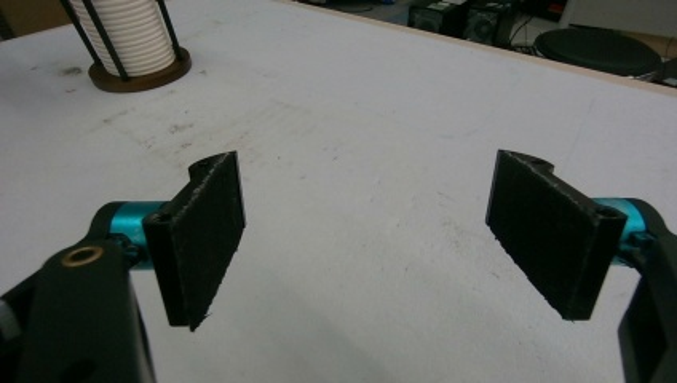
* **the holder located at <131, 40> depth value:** 0.347 metres
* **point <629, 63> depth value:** 0.889 metres
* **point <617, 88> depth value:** 0.352 metres
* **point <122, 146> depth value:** 0.293 metres
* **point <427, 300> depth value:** 0.185 metres
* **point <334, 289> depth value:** 0.190 metres
